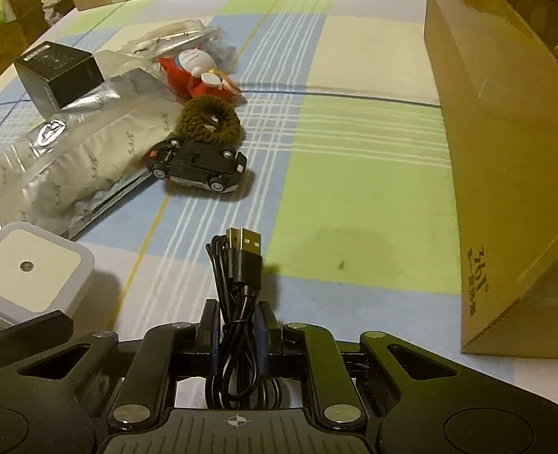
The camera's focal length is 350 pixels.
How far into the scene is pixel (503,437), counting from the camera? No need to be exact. That's 5 centimeters.
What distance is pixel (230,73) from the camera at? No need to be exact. Maybe 32 centimeters.
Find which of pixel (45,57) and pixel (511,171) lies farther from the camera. The farther one is pixel (45,57).
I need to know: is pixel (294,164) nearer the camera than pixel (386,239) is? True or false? False.
